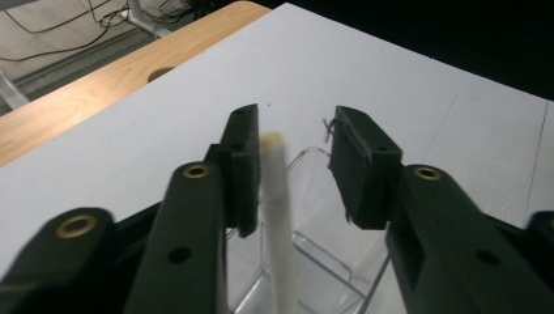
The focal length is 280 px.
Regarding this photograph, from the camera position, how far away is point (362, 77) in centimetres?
35.8

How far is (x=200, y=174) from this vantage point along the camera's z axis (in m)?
0.077

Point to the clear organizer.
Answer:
(327,261)

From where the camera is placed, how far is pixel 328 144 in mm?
285

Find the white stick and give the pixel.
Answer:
(277, 216)

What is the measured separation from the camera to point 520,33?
2.010 ft

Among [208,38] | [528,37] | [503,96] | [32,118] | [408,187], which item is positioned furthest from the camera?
[528,37]

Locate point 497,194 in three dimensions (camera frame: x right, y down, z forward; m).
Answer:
(0.202, 0.034, 0.258)

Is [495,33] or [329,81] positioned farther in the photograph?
[495,33]

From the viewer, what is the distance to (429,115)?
319 millimetres

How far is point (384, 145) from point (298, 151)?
196mm

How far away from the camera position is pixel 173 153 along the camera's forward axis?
0.882 ft

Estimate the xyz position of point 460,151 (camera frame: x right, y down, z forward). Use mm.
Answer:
(188, -6, 289)

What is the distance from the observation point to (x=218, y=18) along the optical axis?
477 mm

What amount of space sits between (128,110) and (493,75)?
2.618ft

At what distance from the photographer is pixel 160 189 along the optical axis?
0.800ft

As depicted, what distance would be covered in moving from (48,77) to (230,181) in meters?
1.673

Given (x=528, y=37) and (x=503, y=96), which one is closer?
(x=503, y=96)

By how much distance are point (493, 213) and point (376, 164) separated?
234mm
